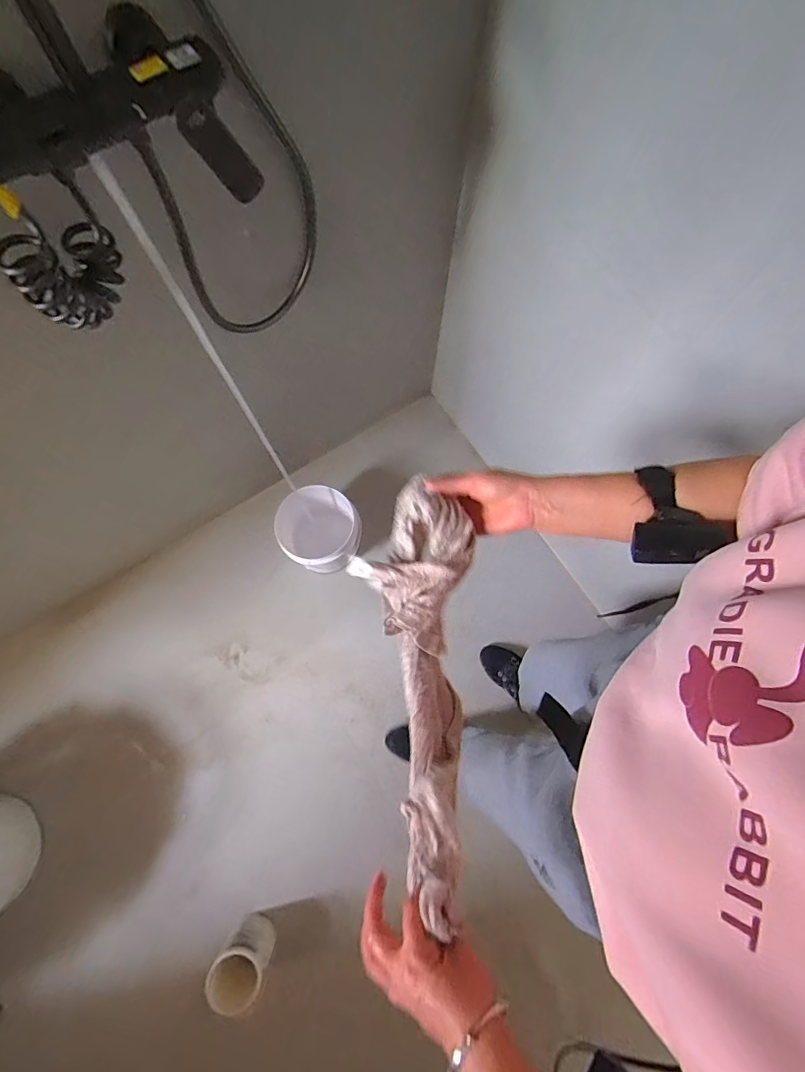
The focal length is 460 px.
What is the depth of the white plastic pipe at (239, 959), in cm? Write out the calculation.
Edges: (266, 916), (217, 1015)
Actual span ≈ 24.9 cm
Apparent span = √((266 − 217)² + (1015 − 916)²) = 110 px
Distance = focal length × actual span / apparent span = 460 × 24.9 / 110 = 104.1 cm
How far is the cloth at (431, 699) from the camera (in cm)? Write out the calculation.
Edges: (449, 495), (425, 929)
Actual span ≈ 46.4 cm
Apparent span = √((449 − 425)² + (929 − 495)²) = 435 px
Distance = focal length × actual span / apparent span = 460 × 46.4 / 435 = 49.1 cm
